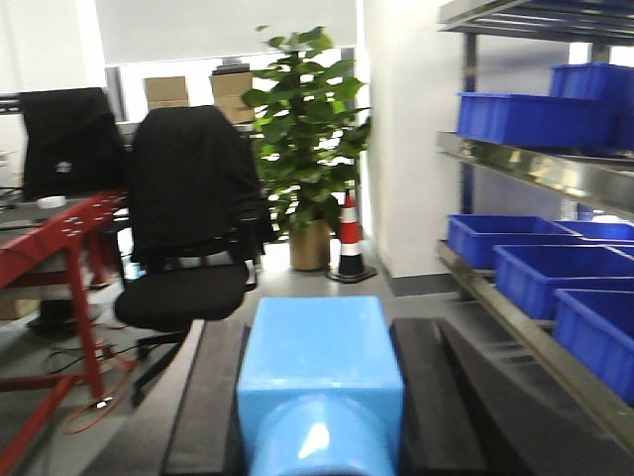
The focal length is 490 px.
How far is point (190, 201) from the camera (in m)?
2.128
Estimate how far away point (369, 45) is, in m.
2.696
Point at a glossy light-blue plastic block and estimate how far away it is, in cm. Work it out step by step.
Position in the image: (320, 384)
Edges: (238, 386), (402, 386)
Span in pixels = 402 - 238 = 164 px
Physical span ≈ 2.8 cm
Distance = focal length × physical span / span in pixels = 490 × 2.8 / 164 = 8.4 cm
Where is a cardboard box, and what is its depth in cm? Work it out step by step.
Position in the image: (163, 91)
Edges: (146, 94), (186, 90)
Span in pixels = √((186 - 146)² + (94 - 90)²) = 40 px
Physical span ≈ 21.8 cm
Distance = focal length × physical span / span in pixels = 490 × 21.8 / 40 = 267.1 cm
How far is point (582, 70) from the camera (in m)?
1.921
